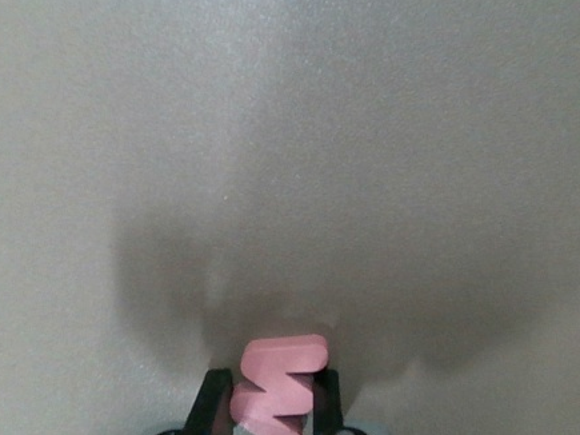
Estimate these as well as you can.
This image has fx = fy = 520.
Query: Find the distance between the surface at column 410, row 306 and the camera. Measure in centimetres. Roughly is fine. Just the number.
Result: 15
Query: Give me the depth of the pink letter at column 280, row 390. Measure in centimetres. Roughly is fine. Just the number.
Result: 15
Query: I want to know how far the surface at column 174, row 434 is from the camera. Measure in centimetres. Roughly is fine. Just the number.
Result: 12
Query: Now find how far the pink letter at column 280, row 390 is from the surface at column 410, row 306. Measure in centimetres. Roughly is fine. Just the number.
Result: 5
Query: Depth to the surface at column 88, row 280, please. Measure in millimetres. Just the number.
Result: 157
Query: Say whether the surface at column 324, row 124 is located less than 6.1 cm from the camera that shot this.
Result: No
